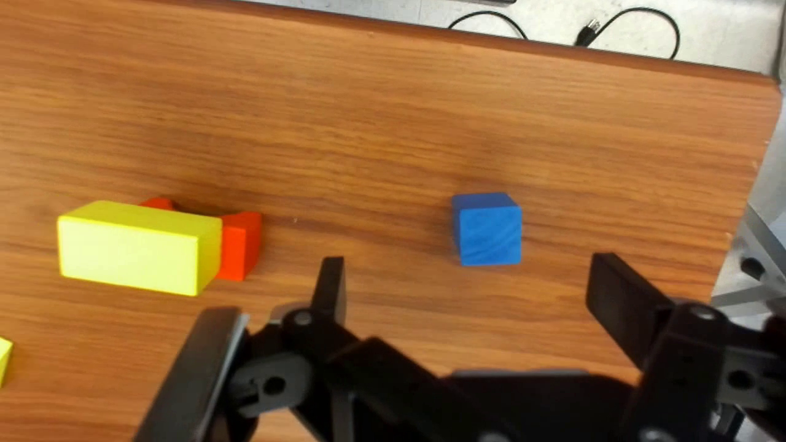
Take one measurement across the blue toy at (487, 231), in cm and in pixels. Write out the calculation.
Real size ≈ 3.8 cm
Edge pixels: (486, 193), (488, 266)
Size in the image = √((488 − 486)² + (266 − 193)²) = 73 px
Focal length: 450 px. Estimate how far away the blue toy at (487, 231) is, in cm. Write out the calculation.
Distance from the camera = focal length × real size / size in the image = 450 × 3.8 / 73 = 23.4 cm
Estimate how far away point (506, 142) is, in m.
0.24
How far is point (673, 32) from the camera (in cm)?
93.5
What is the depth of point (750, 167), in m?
0.24
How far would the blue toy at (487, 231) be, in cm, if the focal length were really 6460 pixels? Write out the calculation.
Distance from the camera = focal length × real size / size in the image = 6460 × 3.8 / 73 = 336.3 cm
